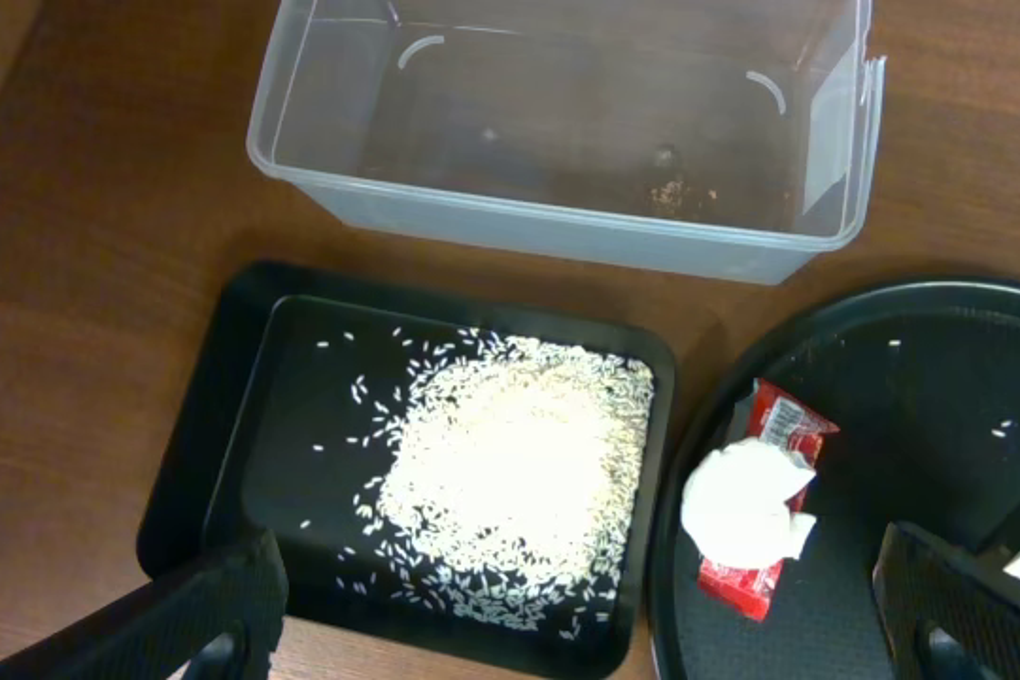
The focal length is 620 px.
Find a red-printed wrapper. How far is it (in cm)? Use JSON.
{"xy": [786, 425], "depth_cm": 34.8}
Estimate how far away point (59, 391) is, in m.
0.389
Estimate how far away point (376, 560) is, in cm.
35.9
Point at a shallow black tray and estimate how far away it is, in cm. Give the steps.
Location: (246, 480)
Opposite edges: (176, 425), (652, 513)
Apparent span = √((652 - 176)² + (513 - 425)²) = 484 px
True span ≈ 27.3 cm
Depth = focal length · true span / apparent span = 620 · 27.3 / 484 = 35.0 cm
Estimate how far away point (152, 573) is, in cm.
32.5
